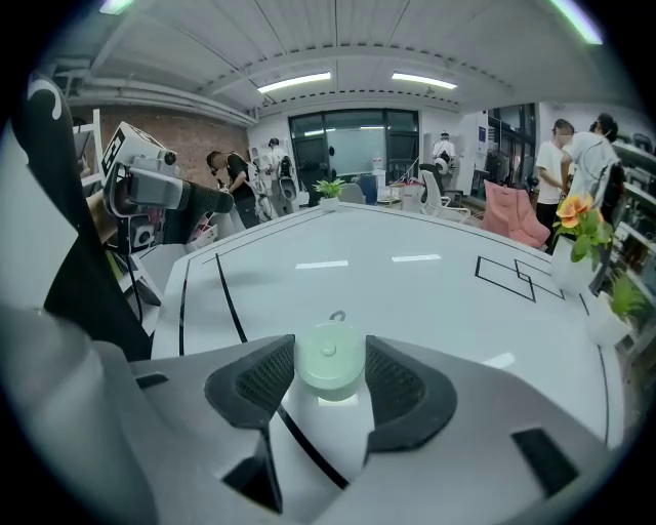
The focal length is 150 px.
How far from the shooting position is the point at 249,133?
10.600ft

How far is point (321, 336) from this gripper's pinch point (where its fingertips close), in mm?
4

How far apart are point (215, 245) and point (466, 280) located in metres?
0.549

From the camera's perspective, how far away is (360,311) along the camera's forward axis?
0.156 meters

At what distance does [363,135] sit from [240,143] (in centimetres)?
323.8

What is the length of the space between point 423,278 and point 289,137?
474.5 centimetres

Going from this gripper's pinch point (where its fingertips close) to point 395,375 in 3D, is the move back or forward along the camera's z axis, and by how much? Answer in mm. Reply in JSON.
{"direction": "back", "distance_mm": 44}

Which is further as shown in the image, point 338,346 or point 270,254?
point 270,254

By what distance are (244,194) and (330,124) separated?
11.614ft

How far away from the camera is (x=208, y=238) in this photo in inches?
63.65

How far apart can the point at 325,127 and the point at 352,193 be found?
3.611 meters

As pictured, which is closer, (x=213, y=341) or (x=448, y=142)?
(x=213, y=341)

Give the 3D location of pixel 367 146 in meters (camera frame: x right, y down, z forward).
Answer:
(1.031, -3.181, 3.645)

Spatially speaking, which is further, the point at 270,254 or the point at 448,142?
the point at 448,142

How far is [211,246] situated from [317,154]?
451.5cm

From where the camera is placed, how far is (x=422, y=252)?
0.768ft

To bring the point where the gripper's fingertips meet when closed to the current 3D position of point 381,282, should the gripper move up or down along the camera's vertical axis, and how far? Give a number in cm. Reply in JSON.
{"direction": "up", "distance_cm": 2.6}

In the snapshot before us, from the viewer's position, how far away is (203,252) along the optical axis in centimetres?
34.6

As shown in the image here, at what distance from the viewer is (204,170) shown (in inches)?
83.59

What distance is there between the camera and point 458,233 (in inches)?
10.97

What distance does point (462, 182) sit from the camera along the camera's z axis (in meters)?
3.194

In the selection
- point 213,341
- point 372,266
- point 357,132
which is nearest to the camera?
point 213,341

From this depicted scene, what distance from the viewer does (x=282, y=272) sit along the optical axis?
0.760 feet

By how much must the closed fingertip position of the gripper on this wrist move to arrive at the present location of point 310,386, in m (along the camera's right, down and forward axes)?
(-0.006, 0.028, -0.023)

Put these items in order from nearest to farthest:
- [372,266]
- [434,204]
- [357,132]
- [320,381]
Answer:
[320,381] → [372,266] → [434,204] → [357,132]

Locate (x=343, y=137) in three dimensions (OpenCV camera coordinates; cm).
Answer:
(37.4, -336.2, 356.2)

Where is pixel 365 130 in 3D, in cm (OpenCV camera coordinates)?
(95.6, -353.9, 341.6)
